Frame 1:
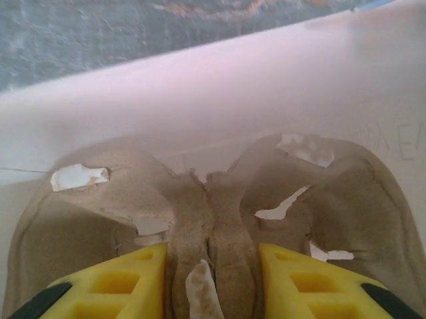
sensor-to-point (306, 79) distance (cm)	25.6
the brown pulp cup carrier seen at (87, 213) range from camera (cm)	11.0
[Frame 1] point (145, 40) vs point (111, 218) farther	point (145, 40)
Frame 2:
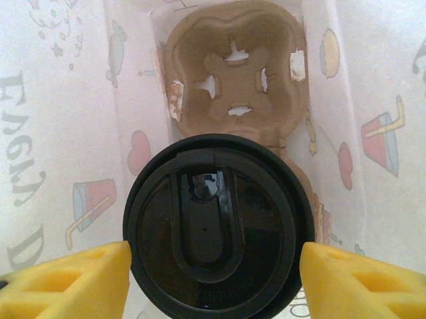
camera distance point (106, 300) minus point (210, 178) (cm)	-4.3
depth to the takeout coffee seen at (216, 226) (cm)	11.2
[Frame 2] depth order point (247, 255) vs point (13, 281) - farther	point (247, 255)
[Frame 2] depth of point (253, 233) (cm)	11.4
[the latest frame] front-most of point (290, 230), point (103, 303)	point (103, 303)
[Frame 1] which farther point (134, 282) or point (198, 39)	point (198, 39)
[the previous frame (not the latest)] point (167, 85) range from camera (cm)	26.0
